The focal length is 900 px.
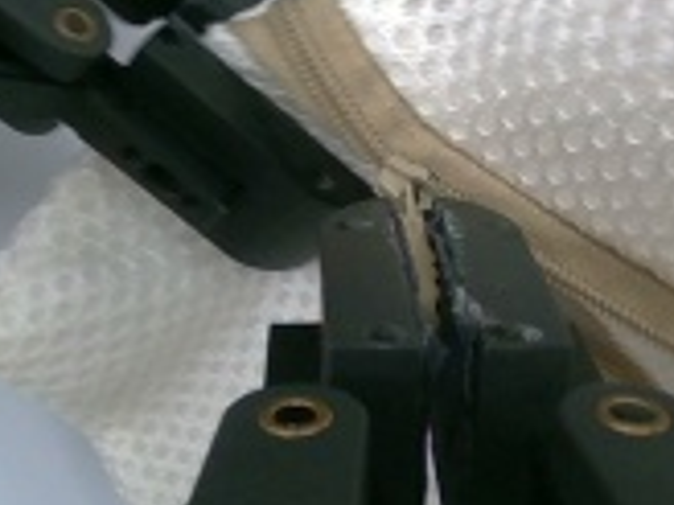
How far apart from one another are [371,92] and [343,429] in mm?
67

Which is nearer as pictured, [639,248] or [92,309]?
[639,248]

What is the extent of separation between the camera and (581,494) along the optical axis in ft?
0.22

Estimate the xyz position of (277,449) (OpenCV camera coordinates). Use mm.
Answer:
(-4, 14, 66)

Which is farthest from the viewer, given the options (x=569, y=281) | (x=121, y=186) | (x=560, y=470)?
(x=121, y=186)

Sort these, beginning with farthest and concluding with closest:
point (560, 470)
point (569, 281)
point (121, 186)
point (121, 186) → point (569, 281) → point (560, 470)

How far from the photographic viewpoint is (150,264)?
143mm

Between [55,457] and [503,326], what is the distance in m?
0.14

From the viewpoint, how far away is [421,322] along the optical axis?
0.08m

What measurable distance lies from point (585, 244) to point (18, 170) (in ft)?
0.51

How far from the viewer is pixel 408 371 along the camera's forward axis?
7.6 cm

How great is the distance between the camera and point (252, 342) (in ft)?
0.48

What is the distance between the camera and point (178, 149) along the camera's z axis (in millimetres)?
122

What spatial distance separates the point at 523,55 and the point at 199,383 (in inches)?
3.05

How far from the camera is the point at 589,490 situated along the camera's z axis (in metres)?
0.06

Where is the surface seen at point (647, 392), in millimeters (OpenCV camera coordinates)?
(26, 12, 74)

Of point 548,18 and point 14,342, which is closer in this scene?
point 548,18

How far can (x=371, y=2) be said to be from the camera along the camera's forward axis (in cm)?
12.5

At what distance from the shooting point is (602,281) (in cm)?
11.4

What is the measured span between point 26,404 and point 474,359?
14.4 cm

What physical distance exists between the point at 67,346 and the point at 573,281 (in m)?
0.08

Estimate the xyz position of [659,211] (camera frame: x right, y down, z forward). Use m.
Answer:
(0.042, -0.005, 0.114)
